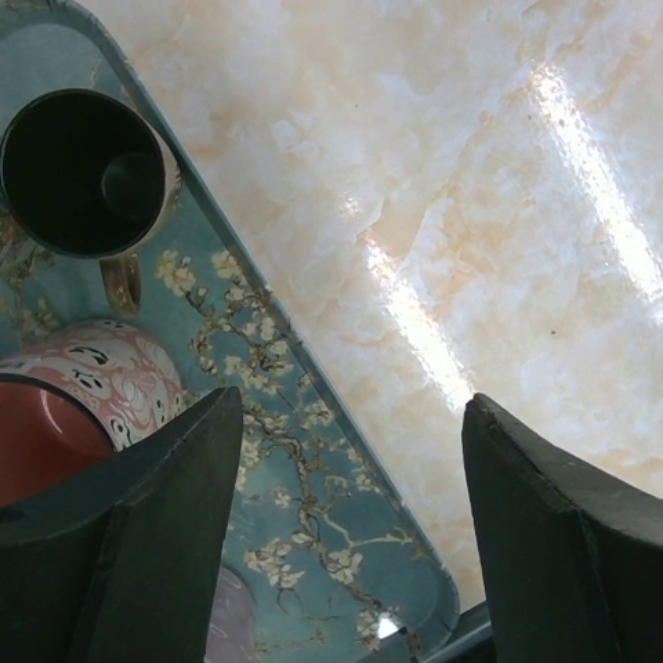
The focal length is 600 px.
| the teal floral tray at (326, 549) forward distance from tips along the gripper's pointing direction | 6 centimeters |
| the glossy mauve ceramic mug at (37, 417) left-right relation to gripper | left |
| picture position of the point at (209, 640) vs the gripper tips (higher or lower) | lower |
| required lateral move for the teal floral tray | left |
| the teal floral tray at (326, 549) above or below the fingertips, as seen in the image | below |
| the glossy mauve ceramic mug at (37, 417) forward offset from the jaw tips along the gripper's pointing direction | 10 centimeters |
